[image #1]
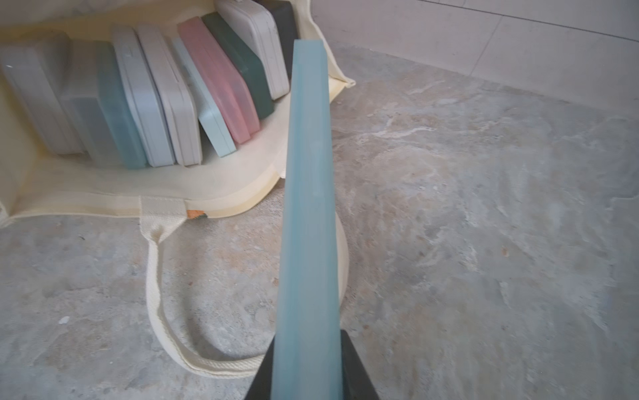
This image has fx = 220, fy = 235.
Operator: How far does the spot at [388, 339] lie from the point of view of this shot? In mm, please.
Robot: About 199 mm.
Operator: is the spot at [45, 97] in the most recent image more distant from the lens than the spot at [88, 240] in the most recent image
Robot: Nope.
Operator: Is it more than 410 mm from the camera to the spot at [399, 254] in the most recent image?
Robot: Nope.
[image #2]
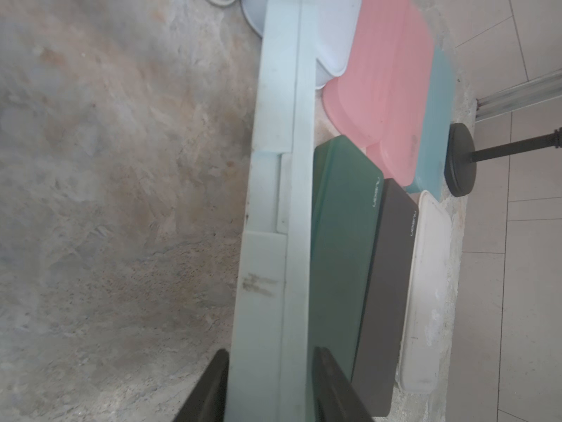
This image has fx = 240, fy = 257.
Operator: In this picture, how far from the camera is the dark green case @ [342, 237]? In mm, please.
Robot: About 189 mm.
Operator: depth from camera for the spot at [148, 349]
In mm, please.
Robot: About 118 mm.
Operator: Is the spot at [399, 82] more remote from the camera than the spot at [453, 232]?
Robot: Nope.
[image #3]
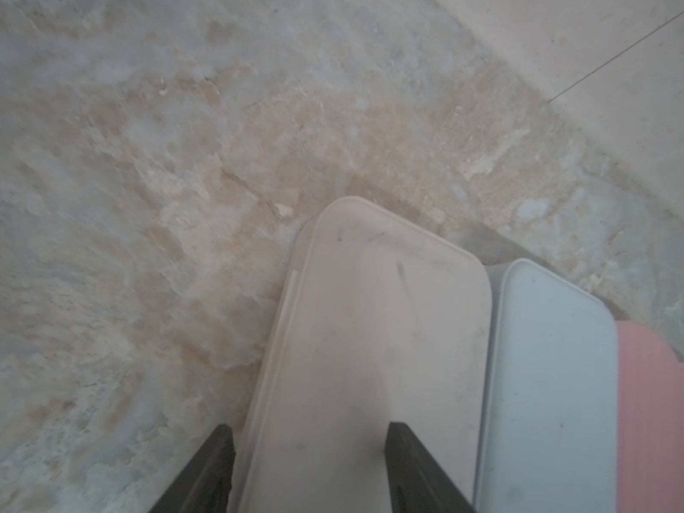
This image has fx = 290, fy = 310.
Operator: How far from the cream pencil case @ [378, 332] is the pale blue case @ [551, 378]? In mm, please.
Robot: About 97 mm.
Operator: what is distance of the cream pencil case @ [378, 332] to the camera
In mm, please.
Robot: About 105 mm.
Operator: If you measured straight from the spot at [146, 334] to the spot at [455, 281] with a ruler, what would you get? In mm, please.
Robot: About 124 mm.
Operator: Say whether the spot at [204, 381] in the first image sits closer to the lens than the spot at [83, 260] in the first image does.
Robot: Yep.
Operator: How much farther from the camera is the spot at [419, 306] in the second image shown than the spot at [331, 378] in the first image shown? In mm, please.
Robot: 206 mm.
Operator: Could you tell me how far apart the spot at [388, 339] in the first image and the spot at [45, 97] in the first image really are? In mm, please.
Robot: About 346 mm.
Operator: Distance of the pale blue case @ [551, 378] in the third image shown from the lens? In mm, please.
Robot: About 144 mm.
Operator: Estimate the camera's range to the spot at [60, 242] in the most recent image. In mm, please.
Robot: About 92 mm.
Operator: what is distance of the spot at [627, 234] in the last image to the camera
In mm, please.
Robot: About 258 mm.
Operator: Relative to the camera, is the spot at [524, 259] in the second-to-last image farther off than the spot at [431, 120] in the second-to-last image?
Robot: Yep.
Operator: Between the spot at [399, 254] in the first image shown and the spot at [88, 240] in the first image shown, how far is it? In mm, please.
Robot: About 348 mm.
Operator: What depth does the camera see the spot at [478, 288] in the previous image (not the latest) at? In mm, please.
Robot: About 425 mm.
